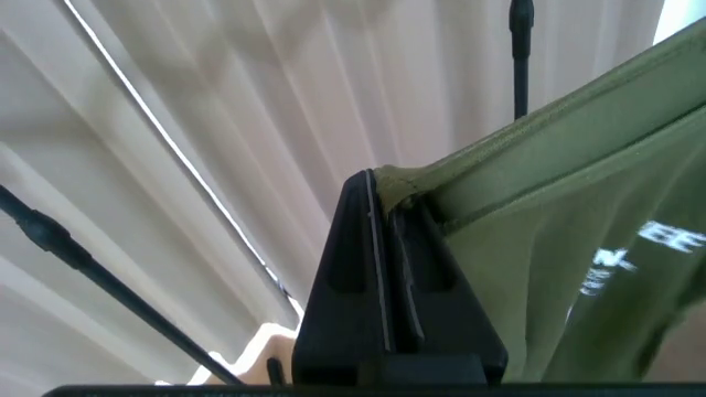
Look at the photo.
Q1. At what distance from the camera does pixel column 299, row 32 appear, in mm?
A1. About 682 millimeters.

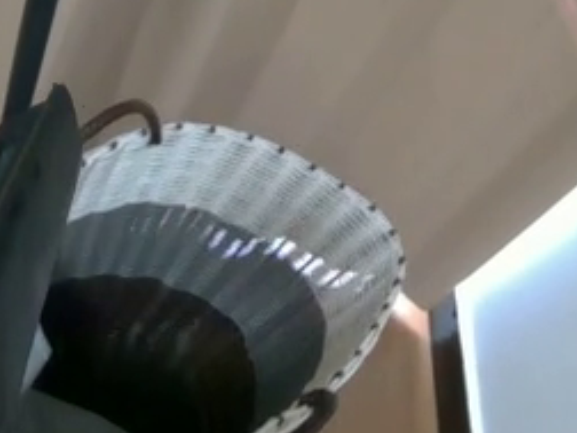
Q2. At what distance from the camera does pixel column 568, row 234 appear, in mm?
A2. About 1078 millimeters.

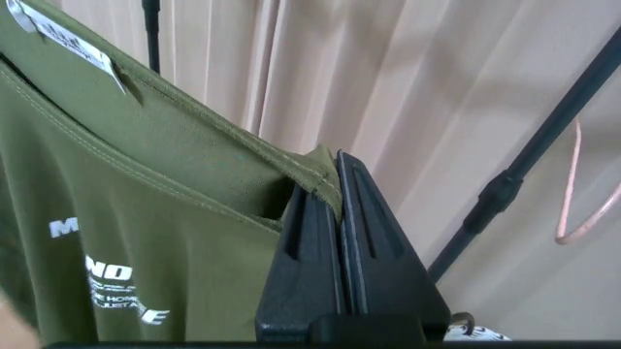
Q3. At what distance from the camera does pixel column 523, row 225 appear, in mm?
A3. About 729 millimeters.

